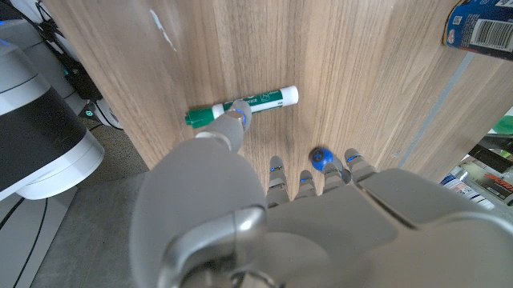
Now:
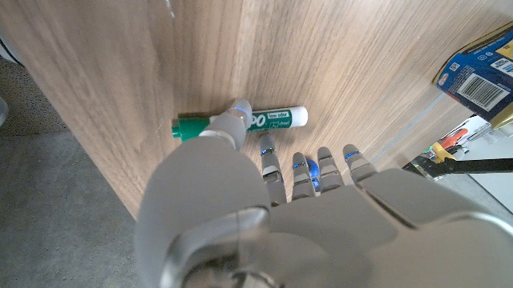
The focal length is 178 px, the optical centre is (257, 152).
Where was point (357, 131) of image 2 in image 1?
[370, 113]
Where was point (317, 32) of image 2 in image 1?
[282, 32]
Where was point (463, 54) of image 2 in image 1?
[463, 5]
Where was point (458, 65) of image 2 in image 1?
[460, 17]
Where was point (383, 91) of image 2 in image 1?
[379, 66]
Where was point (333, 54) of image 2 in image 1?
[304, 44]
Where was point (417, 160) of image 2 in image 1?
[492, 142]
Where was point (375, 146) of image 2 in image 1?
[405, 128]
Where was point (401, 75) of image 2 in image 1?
[393, 46]
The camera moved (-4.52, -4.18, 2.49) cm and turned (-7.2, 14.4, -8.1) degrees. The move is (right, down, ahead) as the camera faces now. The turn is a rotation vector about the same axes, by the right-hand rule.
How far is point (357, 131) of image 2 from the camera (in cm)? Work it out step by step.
In image 1: (370, 113)
Lens distortion: small
Corrected for the turn = (370, 113) rotated by (7.2, -14.4, 8.1) degrees = (322, 107)
Disparity in x = 322 - 357 = -35 px
Pixels from centre = 322 - 257 = 65 px
Depth = (focal length × move right - pixels from centre × move ahead) / disparity = (178 × (-4.52) - 65 × 2.49) / (-35) = (-804.56 - 161.85) / (-35) = -966.41 / (-35) = 27.6 cm
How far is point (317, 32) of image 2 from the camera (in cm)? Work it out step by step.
In image 1: (282, 32)
Lens distortion: small, but non-square pixels can throw off triangulation
Depth by eye ≈ 13.0 cm
